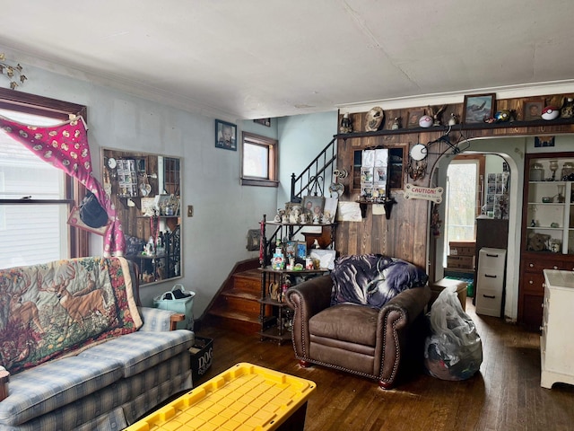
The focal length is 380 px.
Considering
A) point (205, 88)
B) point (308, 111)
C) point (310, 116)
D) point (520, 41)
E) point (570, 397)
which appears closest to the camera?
point (520, 41)

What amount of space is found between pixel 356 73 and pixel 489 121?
1.34 m

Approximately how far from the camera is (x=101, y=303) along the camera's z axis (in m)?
2.86

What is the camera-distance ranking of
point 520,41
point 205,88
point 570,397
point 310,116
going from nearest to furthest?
point 520,41 < point 570,397 < point 205,88 < point 310,116

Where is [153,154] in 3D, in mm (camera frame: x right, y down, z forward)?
(-1289, -586, 3691)

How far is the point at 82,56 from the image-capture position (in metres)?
2.72

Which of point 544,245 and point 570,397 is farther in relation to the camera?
point 544,245

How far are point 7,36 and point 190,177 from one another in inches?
79.0

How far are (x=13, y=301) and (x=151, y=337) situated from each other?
0.89m

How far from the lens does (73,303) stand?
269cm

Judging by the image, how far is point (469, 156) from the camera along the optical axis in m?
6.45

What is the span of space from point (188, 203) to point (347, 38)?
8.13 feet

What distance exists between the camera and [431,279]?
4.50 m

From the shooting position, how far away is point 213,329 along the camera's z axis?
4.26 metres

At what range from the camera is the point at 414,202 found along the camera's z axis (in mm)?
3775

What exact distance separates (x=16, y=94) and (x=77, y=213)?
934 millimetres

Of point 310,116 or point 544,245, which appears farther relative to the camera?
point 310,116

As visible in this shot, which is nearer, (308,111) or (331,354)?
(331,354)

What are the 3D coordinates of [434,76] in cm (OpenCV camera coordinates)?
(119, -111, 307)

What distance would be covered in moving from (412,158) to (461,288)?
1.44m

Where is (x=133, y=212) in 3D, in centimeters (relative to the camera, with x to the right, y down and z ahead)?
(-141, -3, 351)

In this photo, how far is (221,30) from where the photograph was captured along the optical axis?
225cm

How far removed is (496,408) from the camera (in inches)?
105
